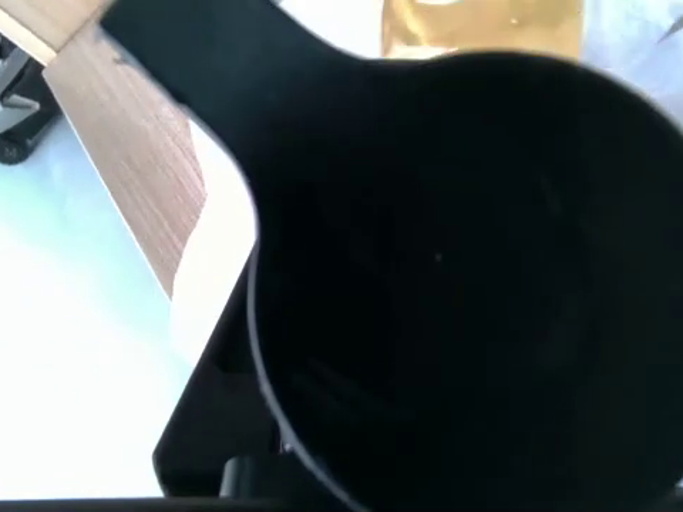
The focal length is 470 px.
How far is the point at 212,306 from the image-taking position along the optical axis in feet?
0.72

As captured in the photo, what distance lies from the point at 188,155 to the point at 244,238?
164mm

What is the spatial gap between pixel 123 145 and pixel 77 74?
0.15 meters

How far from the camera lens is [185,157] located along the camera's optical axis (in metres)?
0.37

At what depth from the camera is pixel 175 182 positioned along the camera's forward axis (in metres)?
0.36

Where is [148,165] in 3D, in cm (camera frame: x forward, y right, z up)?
(38.3, -16.2, 7.6)

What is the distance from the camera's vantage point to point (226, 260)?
0.23 m

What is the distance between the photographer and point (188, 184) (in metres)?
0.36

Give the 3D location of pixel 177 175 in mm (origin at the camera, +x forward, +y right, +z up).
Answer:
(366, -131, 64)

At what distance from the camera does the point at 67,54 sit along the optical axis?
507 millimetres

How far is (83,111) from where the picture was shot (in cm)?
45.1

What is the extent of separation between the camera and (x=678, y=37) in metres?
0.22

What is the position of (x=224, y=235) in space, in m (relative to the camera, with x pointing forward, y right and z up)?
(0.235, -0.060, 0.011)

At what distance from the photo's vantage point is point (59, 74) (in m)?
0.50
